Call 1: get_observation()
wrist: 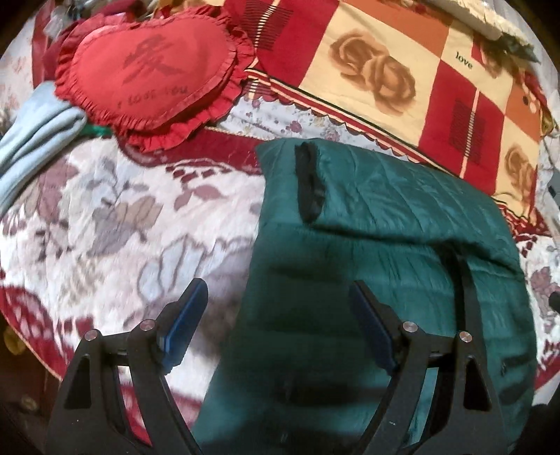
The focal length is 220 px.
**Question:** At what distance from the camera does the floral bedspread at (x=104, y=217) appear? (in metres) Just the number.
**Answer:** 0.249

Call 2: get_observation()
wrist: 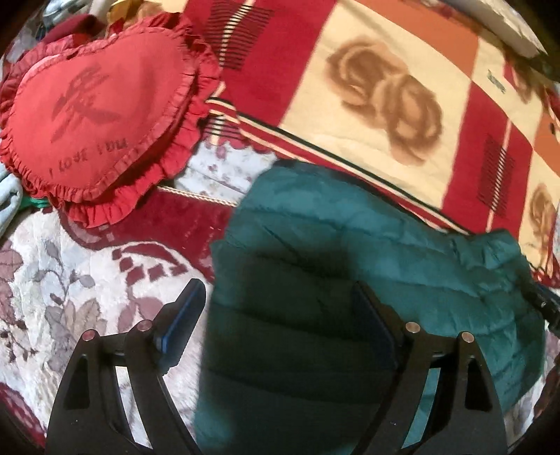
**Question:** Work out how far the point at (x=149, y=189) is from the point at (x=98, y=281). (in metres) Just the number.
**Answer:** 0.160

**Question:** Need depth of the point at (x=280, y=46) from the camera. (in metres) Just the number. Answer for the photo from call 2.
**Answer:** 0.226

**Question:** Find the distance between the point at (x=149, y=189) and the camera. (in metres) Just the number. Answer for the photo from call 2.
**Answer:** 0.289

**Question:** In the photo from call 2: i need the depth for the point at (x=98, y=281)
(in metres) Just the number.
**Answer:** 0.207

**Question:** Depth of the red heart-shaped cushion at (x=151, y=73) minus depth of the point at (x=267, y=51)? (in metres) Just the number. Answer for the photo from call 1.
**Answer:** -0.063

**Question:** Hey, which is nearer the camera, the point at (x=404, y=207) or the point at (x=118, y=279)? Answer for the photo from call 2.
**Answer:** point at (x=118, y=279)

